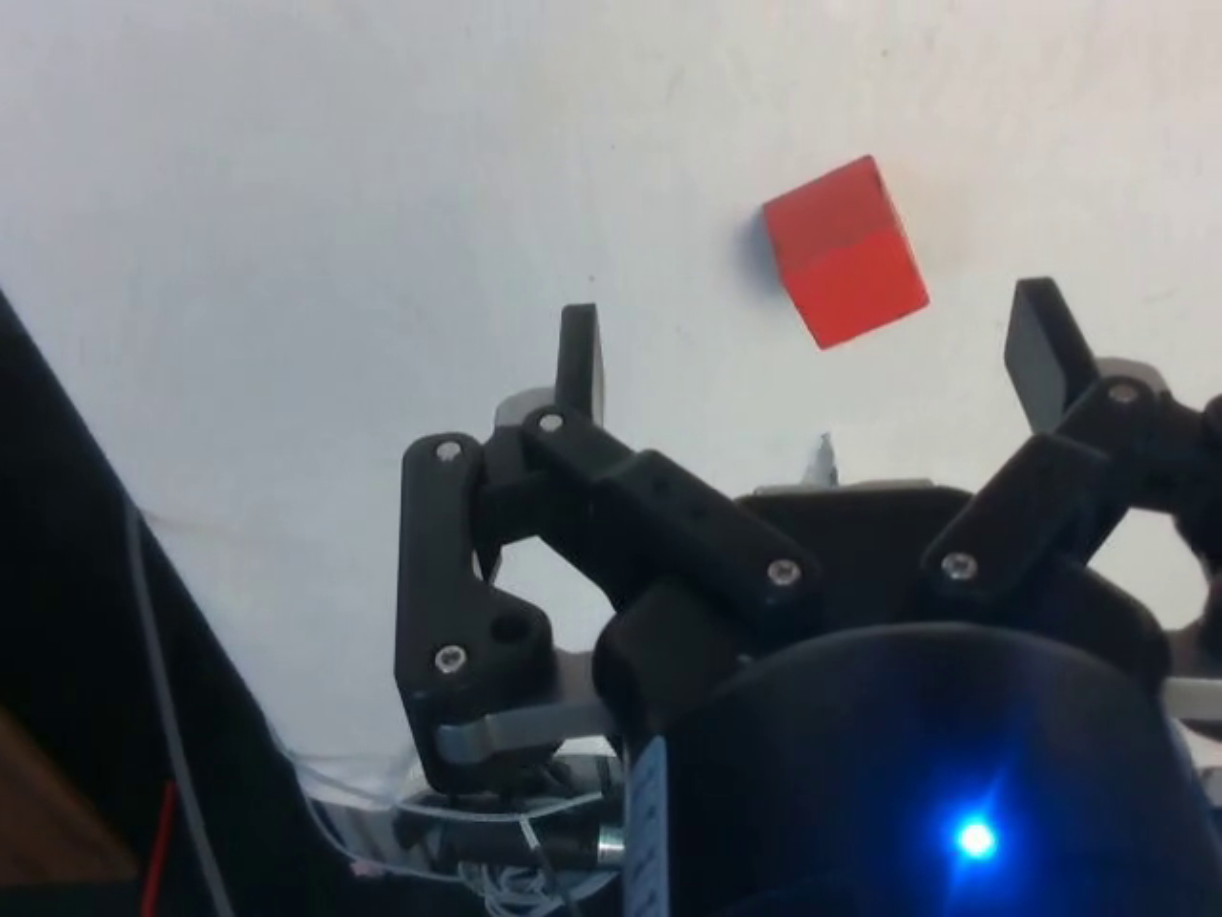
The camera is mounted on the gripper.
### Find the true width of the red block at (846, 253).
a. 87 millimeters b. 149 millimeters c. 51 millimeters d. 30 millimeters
c

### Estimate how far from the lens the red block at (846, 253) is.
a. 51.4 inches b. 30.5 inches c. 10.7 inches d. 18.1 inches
d

